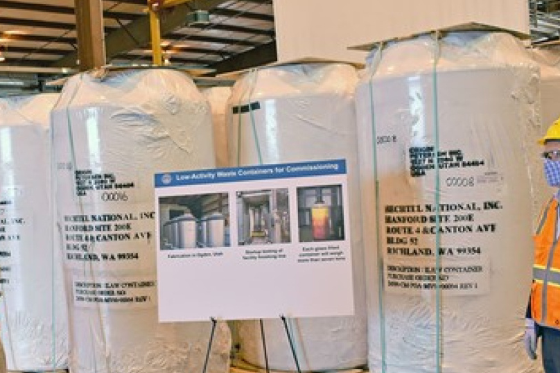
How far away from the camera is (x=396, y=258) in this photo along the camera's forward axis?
413 centimetres

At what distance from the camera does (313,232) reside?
11.7ft

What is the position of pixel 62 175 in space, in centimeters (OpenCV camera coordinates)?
(-133, -7, 441)

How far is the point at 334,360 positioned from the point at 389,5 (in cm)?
392

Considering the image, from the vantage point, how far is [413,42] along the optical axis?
13.5ft

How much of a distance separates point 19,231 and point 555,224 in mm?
3646

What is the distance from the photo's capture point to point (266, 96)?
14.9 ft

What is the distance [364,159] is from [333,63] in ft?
2.40

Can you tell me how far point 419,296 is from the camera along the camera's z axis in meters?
4.05

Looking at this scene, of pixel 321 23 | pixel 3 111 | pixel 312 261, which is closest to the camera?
pixel 312 261

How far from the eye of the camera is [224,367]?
4.73 metres

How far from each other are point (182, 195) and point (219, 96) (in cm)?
185

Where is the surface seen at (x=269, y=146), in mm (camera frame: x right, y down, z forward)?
(-64, -244, 4562)

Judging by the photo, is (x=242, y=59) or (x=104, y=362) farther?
(x=242, y=59)

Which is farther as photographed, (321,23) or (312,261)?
(321,23)

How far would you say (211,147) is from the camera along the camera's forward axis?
4583 millimetres

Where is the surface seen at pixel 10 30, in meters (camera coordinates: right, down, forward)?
(-6.22, -3.59, 16.74)

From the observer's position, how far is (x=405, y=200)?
4.07 m

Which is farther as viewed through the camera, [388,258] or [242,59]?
[242,59]

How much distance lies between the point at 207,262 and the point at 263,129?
1.23m

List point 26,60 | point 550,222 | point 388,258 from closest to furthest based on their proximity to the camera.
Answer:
point 550,222
point 388,258
point 26,60

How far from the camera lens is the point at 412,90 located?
4.02 m

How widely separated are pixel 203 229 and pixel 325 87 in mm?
1392
